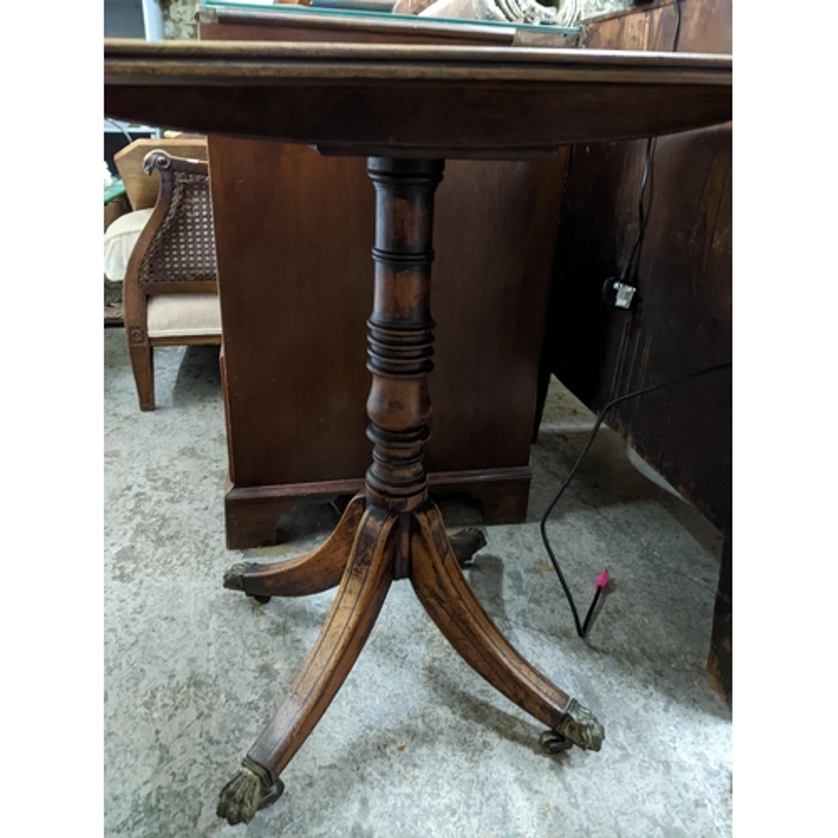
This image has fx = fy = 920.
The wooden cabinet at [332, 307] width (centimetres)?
about 44.1 cm

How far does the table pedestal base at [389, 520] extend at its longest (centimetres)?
about 69.5 cm

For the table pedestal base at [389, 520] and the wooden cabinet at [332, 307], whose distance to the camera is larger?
the wooden cabinet

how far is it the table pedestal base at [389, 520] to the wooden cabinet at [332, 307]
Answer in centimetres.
about 34.1 cm

